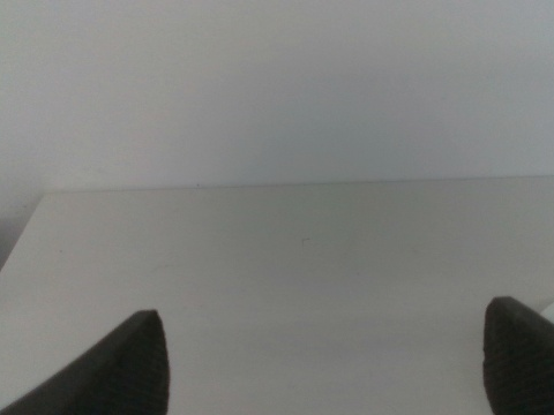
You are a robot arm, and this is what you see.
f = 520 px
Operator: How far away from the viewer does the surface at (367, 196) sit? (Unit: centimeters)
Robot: 63.0 cm
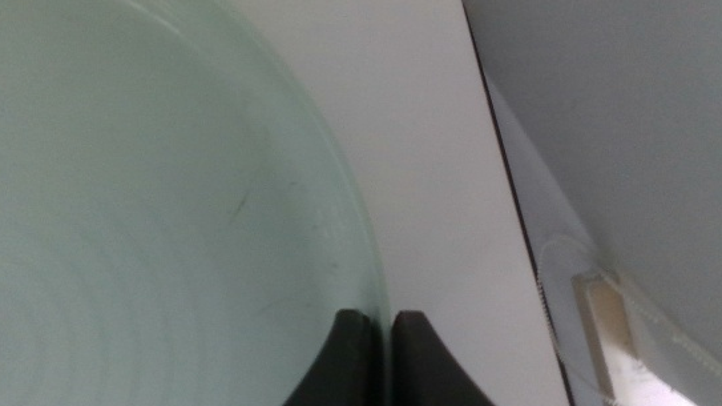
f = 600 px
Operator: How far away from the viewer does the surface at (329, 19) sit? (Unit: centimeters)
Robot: 12.9 cm
